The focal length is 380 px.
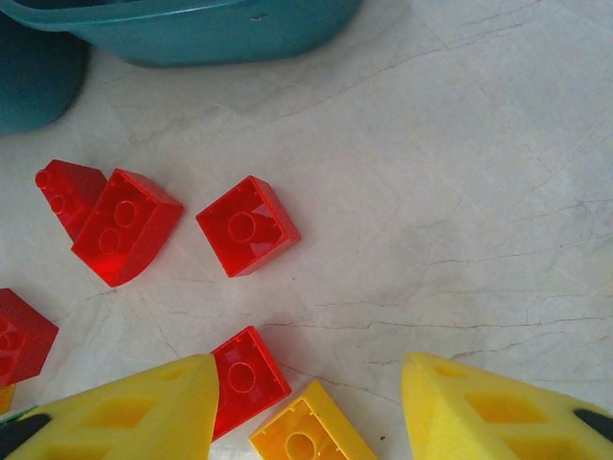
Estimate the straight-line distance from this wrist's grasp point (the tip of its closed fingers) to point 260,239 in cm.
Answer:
7.5

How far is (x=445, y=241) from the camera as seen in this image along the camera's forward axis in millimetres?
155

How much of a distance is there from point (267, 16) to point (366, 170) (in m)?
0.072

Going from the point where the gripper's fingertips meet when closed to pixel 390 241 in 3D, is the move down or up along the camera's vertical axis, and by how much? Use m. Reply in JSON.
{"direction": "up", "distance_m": 0.031}

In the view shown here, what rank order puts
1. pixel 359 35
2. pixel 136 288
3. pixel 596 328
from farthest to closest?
pixel 136 288 > pixel 359 35 > pixel 596 328

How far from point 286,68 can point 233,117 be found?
0.115ft

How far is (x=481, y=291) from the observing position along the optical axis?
150mm

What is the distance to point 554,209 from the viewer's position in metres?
0.144

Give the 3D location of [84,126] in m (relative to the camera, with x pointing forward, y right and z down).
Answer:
(0.214, -0.125, -0.060)

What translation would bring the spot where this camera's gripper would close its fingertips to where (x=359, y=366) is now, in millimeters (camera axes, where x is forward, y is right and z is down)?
(70, 24, 24)

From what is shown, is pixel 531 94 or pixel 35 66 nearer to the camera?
pixel 531 94

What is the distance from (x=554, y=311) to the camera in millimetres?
142

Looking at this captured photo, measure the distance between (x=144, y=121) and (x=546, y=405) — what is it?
20.8 cm

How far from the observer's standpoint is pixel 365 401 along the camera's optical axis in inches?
6.36

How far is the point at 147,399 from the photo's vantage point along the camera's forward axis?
0.070m

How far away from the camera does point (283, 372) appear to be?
0.173 metres

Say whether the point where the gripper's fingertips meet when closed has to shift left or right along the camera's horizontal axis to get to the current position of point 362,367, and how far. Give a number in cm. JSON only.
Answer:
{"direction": "right", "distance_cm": 2.5}

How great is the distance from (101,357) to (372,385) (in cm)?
14.6

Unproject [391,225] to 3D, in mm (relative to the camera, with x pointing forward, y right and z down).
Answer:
(162, 38, -2)

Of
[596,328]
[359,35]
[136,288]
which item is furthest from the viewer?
[136,288]

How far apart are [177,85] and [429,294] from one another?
0.531 feet

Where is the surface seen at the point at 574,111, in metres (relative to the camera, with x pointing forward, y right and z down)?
(0.143, 0.105, -0.046)

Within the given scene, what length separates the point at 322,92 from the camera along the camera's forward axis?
0.173m

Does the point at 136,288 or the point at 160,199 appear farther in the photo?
the point at 136,288

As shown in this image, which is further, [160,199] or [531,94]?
[160,199]

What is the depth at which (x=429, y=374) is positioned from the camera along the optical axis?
76 mm

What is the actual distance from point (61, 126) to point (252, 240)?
0.151 metres
